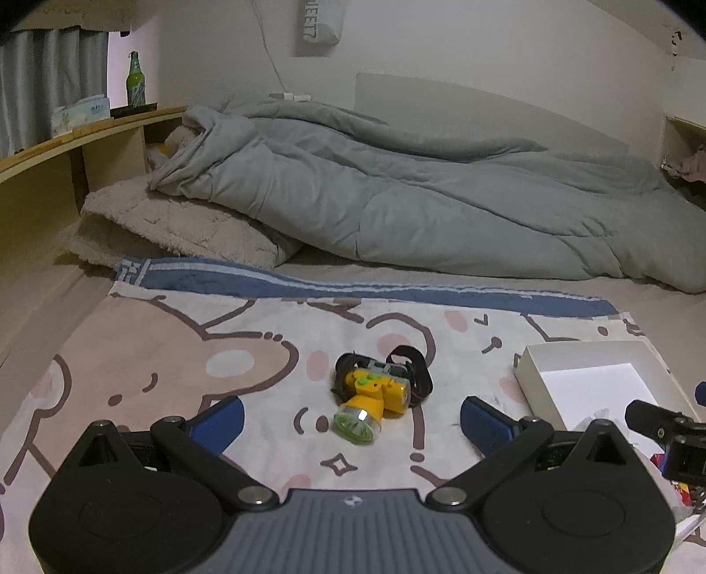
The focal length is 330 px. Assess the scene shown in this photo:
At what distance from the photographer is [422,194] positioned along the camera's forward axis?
2.166 feet

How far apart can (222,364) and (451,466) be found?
11.95 inches

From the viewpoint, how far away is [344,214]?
23.44 inches

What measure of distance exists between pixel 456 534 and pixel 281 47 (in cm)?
124.2

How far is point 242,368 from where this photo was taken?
1.328ft

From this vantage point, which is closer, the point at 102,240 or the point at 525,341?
the point at 525,341

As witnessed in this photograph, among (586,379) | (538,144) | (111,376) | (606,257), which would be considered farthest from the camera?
(538,144)

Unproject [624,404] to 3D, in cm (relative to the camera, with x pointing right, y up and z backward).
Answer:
(40.7, -12.2, -35.9)

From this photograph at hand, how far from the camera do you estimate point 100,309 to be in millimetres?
416

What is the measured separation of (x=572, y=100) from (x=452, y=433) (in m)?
1.314

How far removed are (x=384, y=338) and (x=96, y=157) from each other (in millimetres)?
977

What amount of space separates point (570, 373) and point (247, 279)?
0.533 m

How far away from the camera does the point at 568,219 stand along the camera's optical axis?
63.2 centimetres

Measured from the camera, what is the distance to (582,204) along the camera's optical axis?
651 millimetres

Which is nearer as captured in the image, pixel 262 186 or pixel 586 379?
pixel 586 379

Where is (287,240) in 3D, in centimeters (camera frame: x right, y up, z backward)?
(-12.9, 16.4, -63.8)

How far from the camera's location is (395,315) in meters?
0.473

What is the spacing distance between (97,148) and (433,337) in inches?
40.61

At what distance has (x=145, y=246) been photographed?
0.511 meters

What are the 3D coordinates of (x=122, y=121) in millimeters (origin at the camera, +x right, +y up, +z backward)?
(-575, 503, -555)

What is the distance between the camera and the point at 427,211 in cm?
63.6

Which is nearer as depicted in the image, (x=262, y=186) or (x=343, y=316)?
(x=343, y=316)

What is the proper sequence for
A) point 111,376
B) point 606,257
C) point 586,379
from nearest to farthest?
point 111,376
point 586,379
point 606,257
